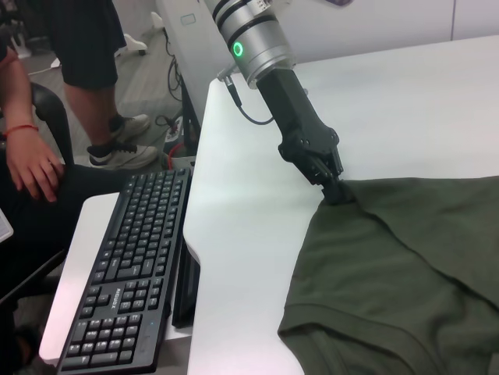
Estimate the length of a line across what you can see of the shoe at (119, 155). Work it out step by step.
Physical span ~ 28.3 cm
Edges: (90, 155), (157, 155)
Apparent span = 157 - 90 = 67 px
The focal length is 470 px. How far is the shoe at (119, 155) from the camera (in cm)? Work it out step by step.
Depth = focal length * physical span / apparent span = 470 * 28.3 / 67 = 198.5 cm
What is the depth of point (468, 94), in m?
0.596
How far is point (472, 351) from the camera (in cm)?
32.8
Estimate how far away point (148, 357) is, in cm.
57.9
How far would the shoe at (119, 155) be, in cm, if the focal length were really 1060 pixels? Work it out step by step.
Depth = focal length * physical span / apparent span = 1060 * 28.3 / 67 = 447.7 cm
